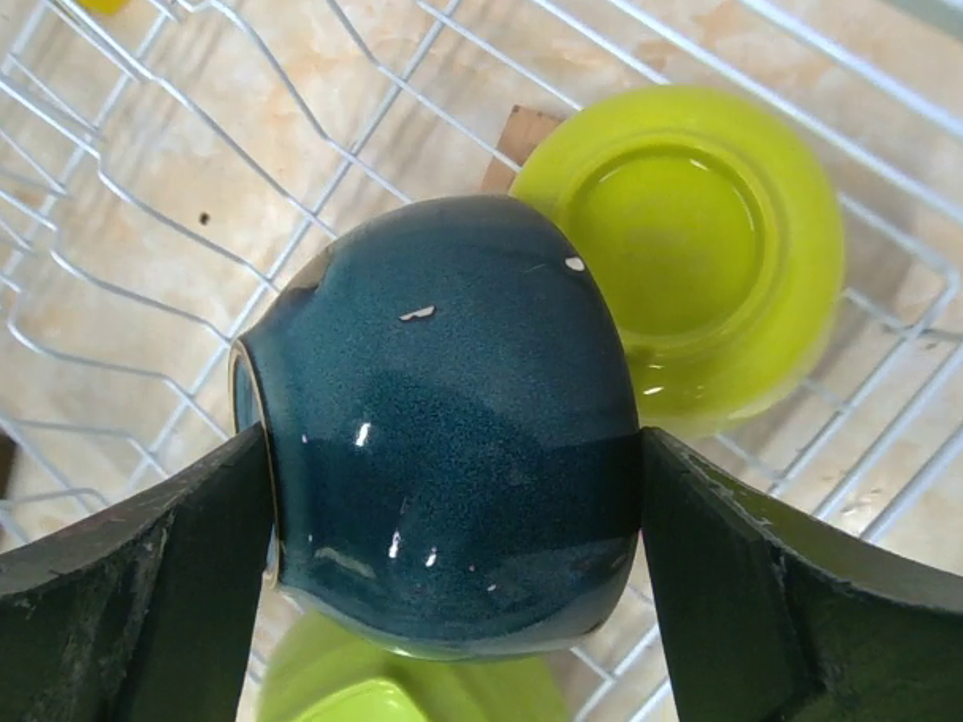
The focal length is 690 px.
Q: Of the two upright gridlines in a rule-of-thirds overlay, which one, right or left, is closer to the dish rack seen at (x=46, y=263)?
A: left
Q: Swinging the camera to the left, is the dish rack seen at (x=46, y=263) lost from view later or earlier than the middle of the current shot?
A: later
